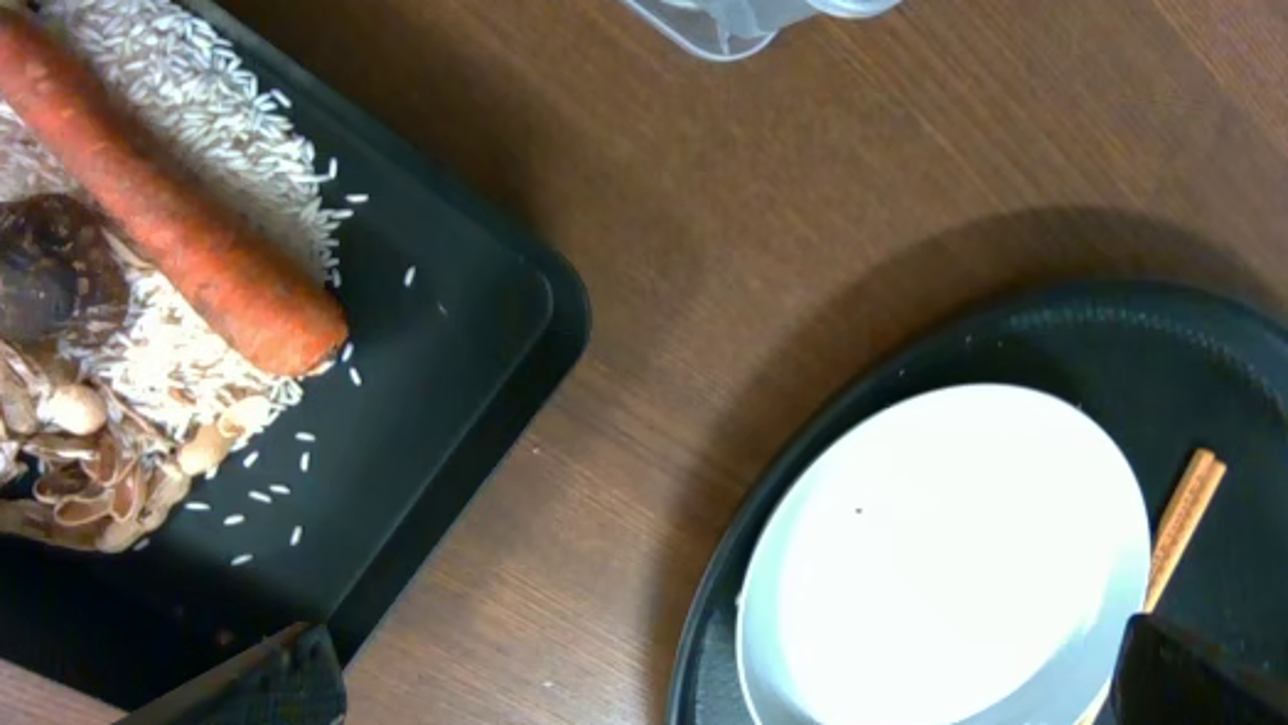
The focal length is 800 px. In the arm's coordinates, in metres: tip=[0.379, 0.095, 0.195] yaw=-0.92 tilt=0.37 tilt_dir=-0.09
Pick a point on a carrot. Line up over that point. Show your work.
Carrot: at (276, 315)
Spot straight below the gripper: (592, 370)
Gap right in the image ≈ -0.093 m
Gap up in the image ≈ 0.025 m
Image right, in the arm's axes = (cos(yaw), sin(yaw)) = (cos(-0.92), sin(-0.92)) = (0.606, -0.796)
Image up, in the arm's axes = (-sin(yaw), cos(yaw)) = (0.796, 0.606)
Move = gap right × image right + gap up × image up = -0.093 × (0.606, -0.796) + 0.025 × (0.796, 0.606) = (-0.036, 0.089) m
Target = tip + move = (0.379, 0.095) + (-0.036, 0.089) = (0.343, 0.184) m
Distance to move = √((-0.036)² + 0.089²) = 0.096 m
Lined up already (within 0.02 m)? 0.096 ≥ 0.02, so no
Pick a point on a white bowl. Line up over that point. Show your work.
White bowl: at (947, 576)
Spot straight below the gripper: (592, 370)
Gap right in the image ≈ 0.148 m
Gap up in the image ≈ -0.095 m
Image right, in the arm's axes = (cos(yaw), sin(yaw)) = (cos(-0.92), sin(-0.92)) = (0.606, -0.796)
Image up, in the arm's axes = (-sin(yaw), cos(yaw)) = (0.796, 0.606)
Move = gap right × image right + gap up × image up = 0.148 × (0.606, -0.796) + (-0.095) × (0.796, 0.606) = (0.014, -0.175) m
Target = tip + move = (0.379, 0.095) + (0.014, -0.175) = (0.393, -0.080) m
Distance to move = √(0.014² + (-0.175)²) = 0.176 m
Lined up already (within 0.02 m)? 0.176 ≥ 0.02, so no
